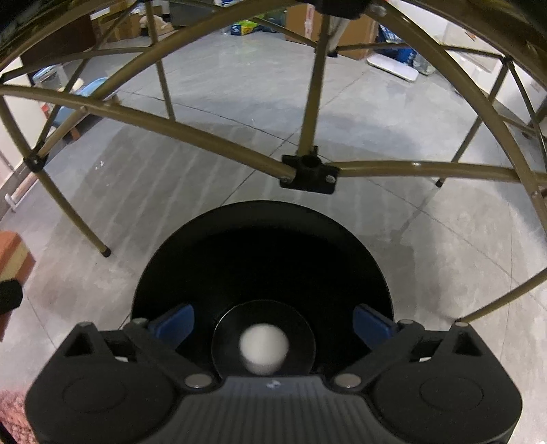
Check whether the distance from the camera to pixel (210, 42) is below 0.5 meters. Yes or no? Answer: no
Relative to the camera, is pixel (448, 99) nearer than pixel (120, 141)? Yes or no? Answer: no
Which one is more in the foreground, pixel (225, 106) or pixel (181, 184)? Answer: pixel (181, 184)
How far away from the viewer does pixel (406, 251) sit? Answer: about 0.533 meters
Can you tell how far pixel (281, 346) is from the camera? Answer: about 0.427 meters
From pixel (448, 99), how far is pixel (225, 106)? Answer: about 1.241 meters
